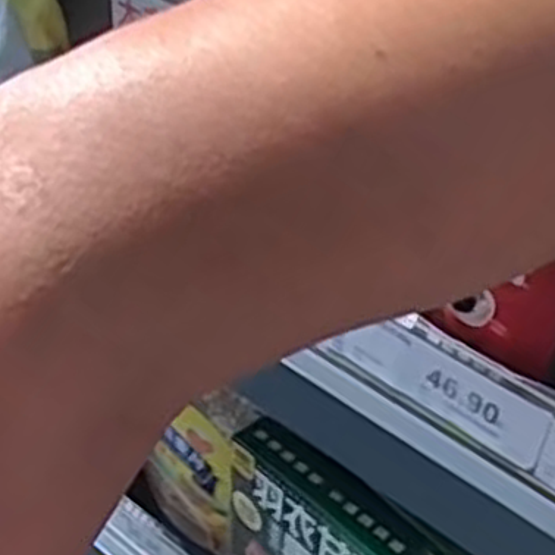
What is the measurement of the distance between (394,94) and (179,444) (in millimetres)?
467

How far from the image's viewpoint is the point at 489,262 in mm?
216

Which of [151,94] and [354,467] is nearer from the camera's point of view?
[151,94]

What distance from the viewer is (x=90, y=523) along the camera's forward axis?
7.80 inches

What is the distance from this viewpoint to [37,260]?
0.17 metres

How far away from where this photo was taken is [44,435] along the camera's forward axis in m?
0.18

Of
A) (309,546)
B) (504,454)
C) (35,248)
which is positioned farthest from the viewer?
(309,546)

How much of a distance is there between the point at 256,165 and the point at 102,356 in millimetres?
43

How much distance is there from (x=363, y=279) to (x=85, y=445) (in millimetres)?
62

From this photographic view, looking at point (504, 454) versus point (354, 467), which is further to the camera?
point (354, 467)

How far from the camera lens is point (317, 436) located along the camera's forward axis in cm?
58.2

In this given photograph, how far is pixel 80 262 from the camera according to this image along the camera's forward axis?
0.18m

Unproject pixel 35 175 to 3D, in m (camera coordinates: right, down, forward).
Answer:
(-0.042, -0.018, 0.179)

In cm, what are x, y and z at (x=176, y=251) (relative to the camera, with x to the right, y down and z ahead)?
(-1.8, -0.5, 18.1)

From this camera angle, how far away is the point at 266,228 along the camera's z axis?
0.598 ft

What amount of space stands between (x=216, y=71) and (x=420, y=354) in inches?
9.22

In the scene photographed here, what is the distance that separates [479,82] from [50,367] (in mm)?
91

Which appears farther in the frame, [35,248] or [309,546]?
[309,546]

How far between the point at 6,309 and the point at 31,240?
0.50 inches

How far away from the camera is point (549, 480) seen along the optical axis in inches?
14.77

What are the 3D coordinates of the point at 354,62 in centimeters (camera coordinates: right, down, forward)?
(1.3, -3.8, 18.1)

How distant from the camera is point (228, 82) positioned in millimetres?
180

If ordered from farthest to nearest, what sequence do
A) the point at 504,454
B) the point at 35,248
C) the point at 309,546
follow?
the point at 309,546
the point at 504,454
the point at 35,248
